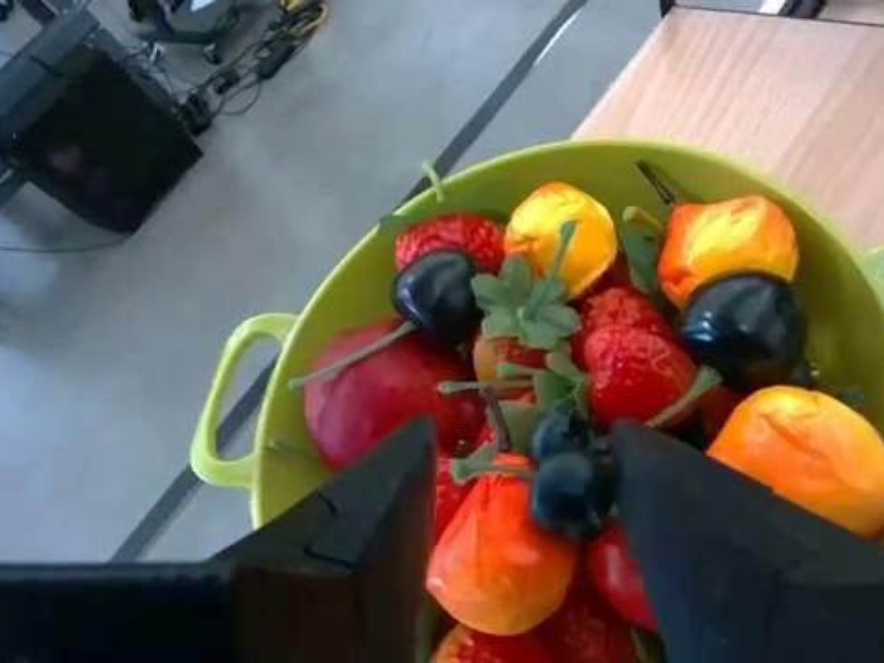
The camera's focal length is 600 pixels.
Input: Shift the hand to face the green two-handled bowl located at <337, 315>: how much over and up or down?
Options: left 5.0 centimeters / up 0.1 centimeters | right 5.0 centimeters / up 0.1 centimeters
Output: left 5.0 centimeters / up 0.1 centimeters
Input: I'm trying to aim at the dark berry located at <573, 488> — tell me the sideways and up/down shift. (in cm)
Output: right 0.9 centimeters / down 1.0 centimeters
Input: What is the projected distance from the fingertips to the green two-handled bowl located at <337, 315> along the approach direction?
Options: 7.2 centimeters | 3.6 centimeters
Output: 7.2 centimeters
